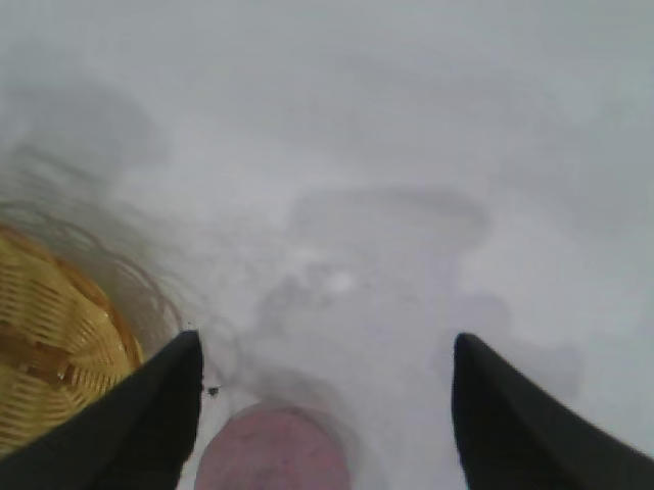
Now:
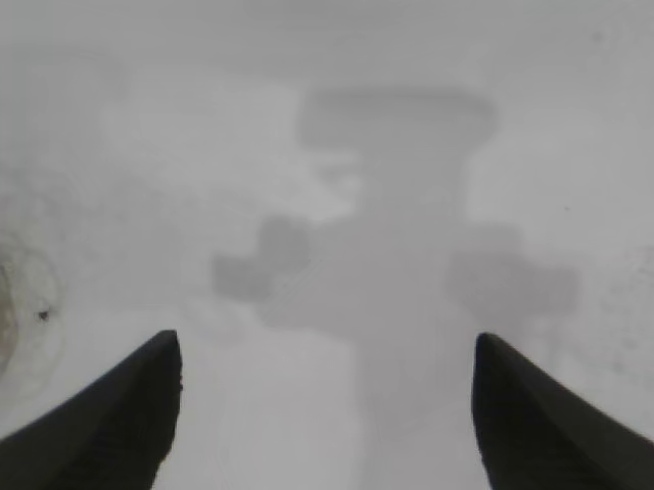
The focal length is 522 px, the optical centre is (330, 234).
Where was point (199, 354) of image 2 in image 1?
[374, 467]
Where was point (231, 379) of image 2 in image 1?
out of view
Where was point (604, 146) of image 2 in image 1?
out of view
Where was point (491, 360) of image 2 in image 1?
on the gripper
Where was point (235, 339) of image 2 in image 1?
[419, 456]
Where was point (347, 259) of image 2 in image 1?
[563, 389]
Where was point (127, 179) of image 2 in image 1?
[332, 259]
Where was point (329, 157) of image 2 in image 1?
[558, 275]
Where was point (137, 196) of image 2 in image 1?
[339, 279]
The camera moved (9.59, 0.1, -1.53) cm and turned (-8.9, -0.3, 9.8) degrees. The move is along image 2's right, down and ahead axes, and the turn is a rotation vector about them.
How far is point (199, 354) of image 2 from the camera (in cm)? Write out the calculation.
Match in image 1: (374, 467)
Lens distortion: small
Without the rotation = (374, 467) rotated by (8.9, 0.3, -9.8) degrees = (405, 366)
Shift in x = 405 − 199 = 206 px
Pixels from centre = 405 − 330 = 75 px
Depth = (focal length × move right − pixels from centre × move ahead) / shift = (522 × 9.59 − 75 × (-1.53)) / 206 = (5005.98 − (-114.75)) / 206 = 5120.73 / 206 = 24.9 cm
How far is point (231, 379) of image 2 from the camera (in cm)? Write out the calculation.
Match in image 1: out of view, so can't triangulate
Depth ≈ 25.1 cm
